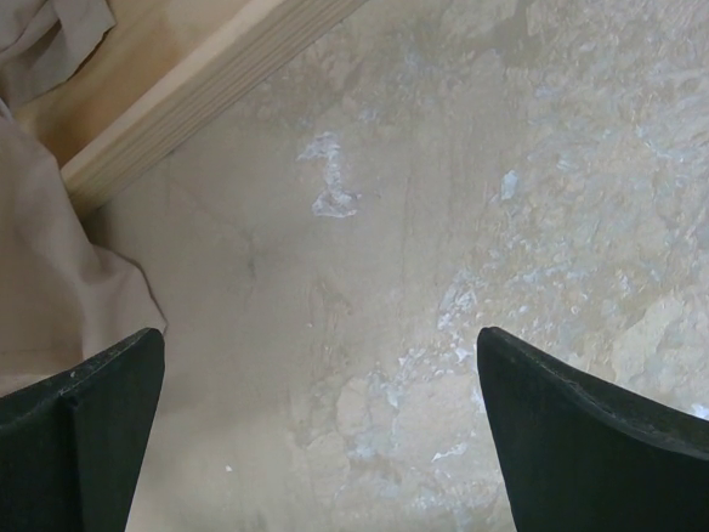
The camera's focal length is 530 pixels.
Work out how far the point at column 619, row 126 is from the camera's viewpoint.
0.277 m.
Could you estimate how far the point at column 156, row 54 is from the camera?
0.408 m.
Length of the straight line joining the point at column 37, row 79 and the point at column 156, row 54?
0.148 m.
The point at column 528, row 176 or the point at column 37, row 79: which one is farther away from the camera?
The point at column 37, row 79.
Estimate the depth separation of the point at column 89, row 94 relative to the point at column 254, row 60.
0.100 m.
For this image, determine the depth of the point at column 329, row 315.
0.359 m.
Q: distance between the point at column 528, row 176 and the point at column 329, row 315?
0.153 m.
